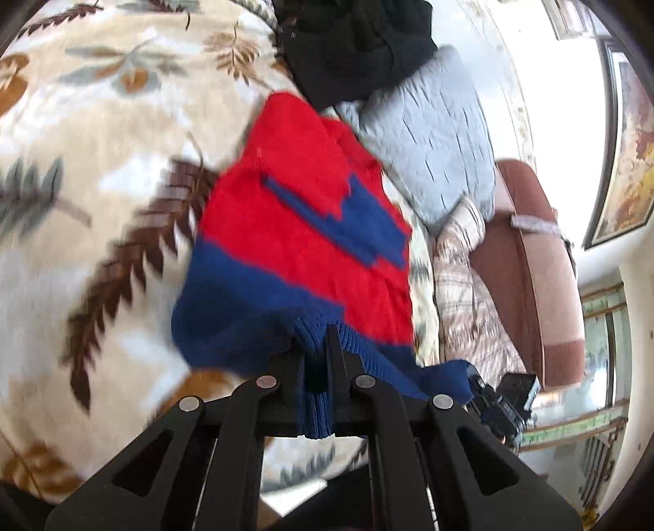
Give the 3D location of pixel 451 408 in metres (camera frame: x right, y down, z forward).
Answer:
(0.043, 0.045, 0.061)

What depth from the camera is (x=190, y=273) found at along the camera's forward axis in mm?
176

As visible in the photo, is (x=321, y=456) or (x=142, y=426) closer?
(x=142, y=426)

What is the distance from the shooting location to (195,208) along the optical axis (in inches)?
7.85

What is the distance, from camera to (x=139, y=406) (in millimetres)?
126

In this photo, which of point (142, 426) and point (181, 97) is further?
point (181, 97)

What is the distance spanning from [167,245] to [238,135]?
0.528ft

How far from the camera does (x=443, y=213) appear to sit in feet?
2.230

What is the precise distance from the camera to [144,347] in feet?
0.467

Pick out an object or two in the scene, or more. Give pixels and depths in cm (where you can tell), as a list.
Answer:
- small sweater (303,253): 27.5 cm
- leaf-patterned blanket (102,172)

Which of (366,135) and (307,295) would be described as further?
(366,135)

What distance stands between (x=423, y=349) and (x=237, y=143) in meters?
0.514

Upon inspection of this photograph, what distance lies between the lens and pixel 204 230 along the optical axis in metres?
0.192

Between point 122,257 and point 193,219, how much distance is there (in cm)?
7.2

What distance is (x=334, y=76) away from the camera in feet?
1.182

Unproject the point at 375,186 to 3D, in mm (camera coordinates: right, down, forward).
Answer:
(117, -156, 462)

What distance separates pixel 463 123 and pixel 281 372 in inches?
26.98

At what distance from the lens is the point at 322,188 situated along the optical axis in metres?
0.305
